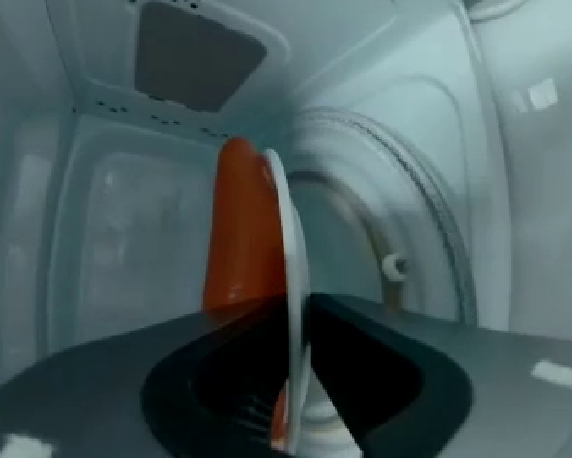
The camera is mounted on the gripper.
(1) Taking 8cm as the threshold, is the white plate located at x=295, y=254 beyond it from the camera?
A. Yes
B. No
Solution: A
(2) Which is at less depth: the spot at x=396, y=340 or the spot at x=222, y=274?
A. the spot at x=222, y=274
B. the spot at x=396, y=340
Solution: B
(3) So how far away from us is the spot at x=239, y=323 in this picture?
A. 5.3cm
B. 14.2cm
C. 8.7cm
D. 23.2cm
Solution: C
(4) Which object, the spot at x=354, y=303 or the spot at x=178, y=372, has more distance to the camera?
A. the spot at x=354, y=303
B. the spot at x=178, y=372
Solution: A
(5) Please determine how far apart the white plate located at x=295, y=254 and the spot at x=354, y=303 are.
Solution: 3.2cm
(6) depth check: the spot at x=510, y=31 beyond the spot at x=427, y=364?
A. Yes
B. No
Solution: A
